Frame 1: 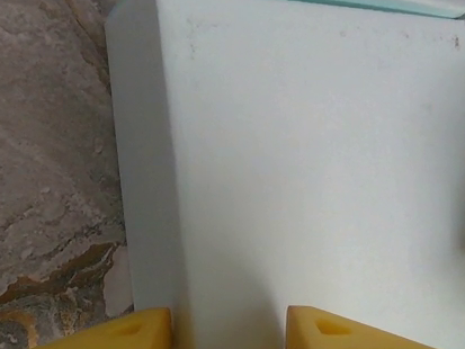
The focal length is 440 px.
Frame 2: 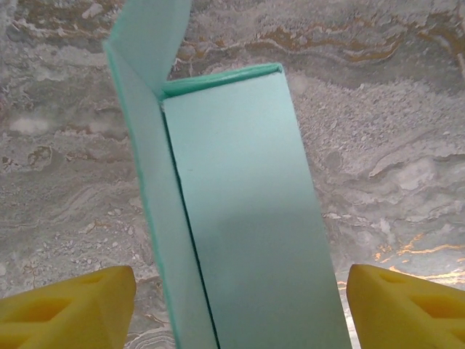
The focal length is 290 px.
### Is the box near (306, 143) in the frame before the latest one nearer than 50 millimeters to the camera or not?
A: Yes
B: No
B

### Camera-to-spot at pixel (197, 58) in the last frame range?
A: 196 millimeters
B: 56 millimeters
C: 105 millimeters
A

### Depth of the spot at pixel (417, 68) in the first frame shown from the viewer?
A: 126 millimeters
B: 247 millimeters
A

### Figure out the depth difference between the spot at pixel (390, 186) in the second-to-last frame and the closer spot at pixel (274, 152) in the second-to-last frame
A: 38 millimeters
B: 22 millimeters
B

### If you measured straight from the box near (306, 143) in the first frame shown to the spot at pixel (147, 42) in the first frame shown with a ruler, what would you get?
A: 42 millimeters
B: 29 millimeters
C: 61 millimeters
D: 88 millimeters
A

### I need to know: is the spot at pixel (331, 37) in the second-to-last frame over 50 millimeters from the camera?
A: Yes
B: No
A

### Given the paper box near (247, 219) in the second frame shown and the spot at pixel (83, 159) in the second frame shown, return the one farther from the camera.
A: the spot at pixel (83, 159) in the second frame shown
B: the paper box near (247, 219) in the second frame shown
A

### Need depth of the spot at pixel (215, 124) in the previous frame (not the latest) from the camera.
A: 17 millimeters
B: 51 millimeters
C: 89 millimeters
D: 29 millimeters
C

